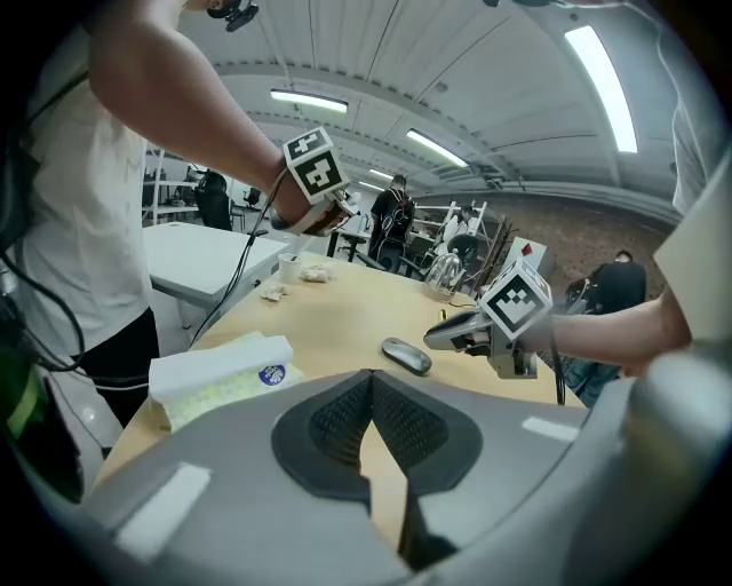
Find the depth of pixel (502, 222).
roughly 270 cm

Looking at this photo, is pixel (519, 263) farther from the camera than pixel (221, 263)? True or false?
false

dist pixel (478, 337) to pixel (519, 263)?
roughly 11 cm

